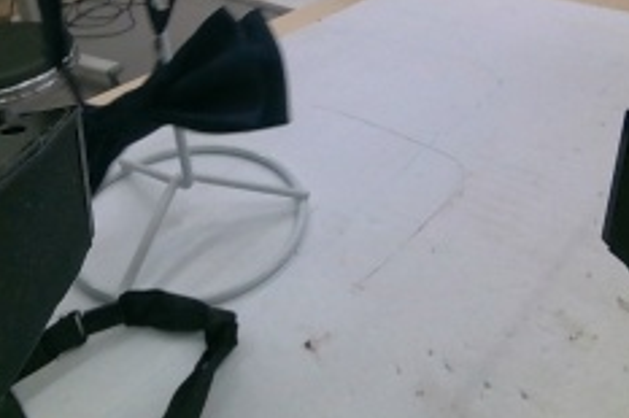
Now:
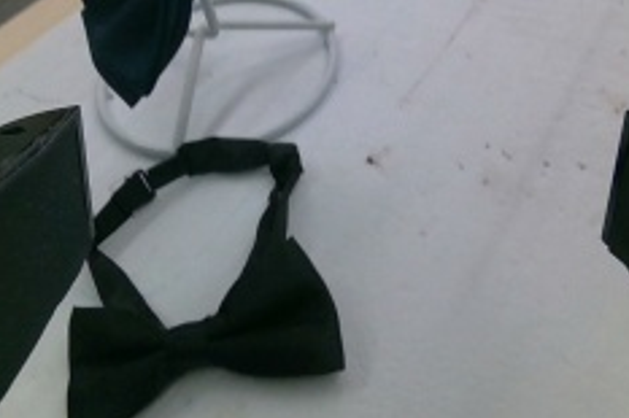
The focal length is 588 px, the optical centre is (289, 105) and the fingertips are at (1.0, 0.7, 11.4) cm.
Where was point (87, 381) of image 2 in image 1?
out of view
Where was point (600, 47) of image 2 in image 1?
[566, 265]
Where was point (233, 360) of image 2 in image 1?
out of view
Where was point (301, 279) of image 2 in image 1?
out of view
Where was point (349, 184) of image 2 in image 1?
[280, 367]
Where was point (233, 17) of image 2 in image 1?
[209, 171]
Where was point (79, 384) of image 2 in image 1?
out of view
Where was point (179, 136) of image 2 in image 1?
[127, 281]
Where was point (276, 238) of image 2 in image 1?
[187, 414]
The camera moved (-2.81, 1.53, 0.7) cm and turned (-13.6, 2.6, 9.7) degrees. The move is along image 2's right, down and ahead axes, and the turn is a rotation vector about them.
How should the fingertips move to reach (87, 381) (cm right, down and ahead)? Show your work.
Same point in image 1: out of view, so can't triangulate
Depth by eye: about 20.4 cm
Right of the camera: about -7.1 cm
Down from the camera: about 9.7 cm
Offset = (right, down, depth) - fingertips = (-7.1, 9.7, 20.4) - (1.0, 0.7, 11.4) = (-8.1, 9.0, 9.0) cm
Would closing now pinch that exact spot? no
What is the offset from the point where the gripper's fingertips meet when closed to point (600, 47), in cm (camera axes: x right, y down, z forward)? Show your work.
Same point in image 1: (566, 265)
Lens distortion: small
Corrected for the turn = (566, 265) rotated by (13.6, -2.6, -9.7) degrees = (538, 77)
Shift in x = 538 - 600 = -62 px
Pixels from centre = 538 - 289 = 249 px
Depth = (focal length * move right - pixels from centre * move ahead) / shift = (588 * (-2.81) - 249 * 0.7) / (-62) = (-1652.28 - 174.3) / (-62) = -1826.58 / (-62) = 29.5 cm
Right of the camera: about 15.8 cm
Down from the camera: about -2.9 cm
Offset = (right, down, depth) - fingertips = (15.8, -2.9, 29.5) - (1.0, 0.7, 11.4) = (14.8, -3.6, 18.1) cm
Would closing now pinch that exact spot? no
